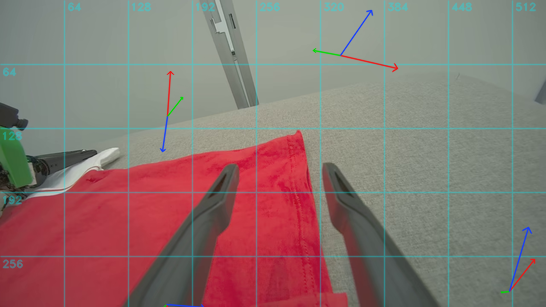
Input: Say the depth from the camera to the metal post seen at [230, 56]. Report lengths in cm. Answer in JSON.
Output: {"result_cm": 60.8}
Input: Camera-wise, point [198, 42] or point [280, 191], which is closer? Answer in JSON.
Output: {"result": "point [280, 191]"}
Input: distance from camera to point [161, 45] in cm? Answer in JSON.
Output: {"result_cm": 57.9}
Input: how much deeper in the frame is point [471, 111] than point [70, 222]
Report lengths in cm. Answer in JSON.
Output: {"result_cm": 3.4}
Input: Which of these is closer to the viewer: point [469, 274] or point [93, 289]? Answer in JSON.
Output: {"result": "point [469, 274]"}
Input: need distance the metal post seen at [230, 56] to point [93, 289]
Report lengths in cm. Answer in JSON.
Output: {"result_cm": 59.6}
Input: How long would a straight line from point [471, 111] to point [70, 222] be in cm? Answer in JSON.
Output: {"result_cm": 46.8}
